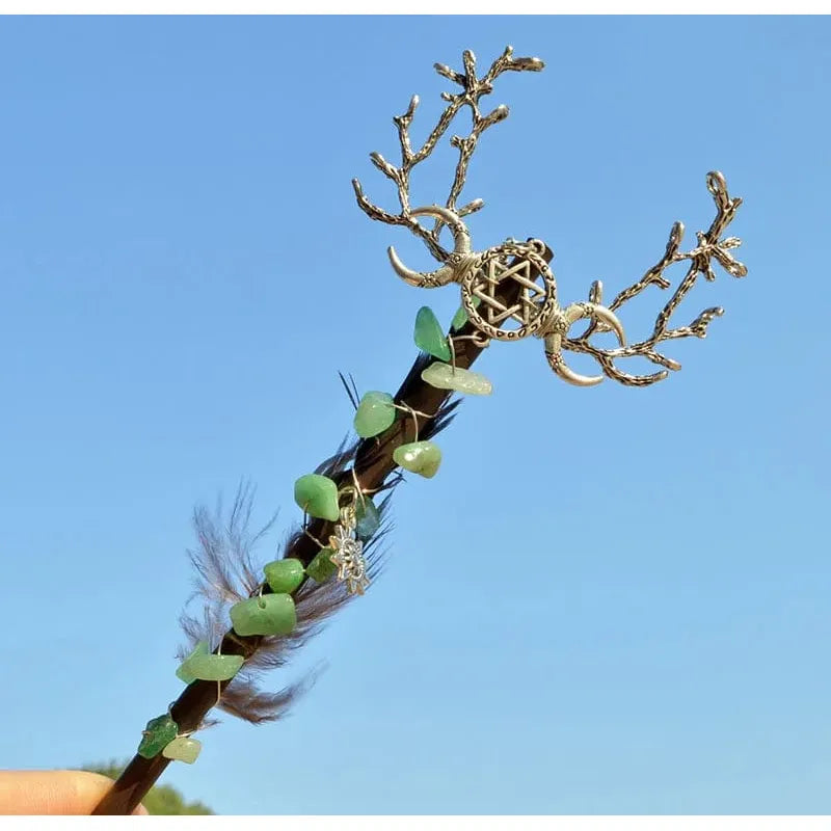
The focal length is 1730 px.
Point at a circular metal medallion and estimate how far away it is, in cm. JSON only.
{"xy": [500, 285], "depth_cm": 28.8}
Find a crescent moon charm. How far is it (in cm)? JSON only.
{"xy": [453, 261], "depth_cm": 29.1}
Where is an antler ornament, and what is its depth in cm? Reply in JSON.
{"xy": [530, 262], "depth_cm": 28.6}
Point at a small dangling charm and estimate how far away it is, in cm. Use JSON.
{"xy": [349, 554], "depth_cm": 29.6}
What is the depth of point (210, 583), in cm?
32.2
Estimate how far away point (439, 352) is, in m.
0.29
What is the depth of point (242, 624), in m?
0.31
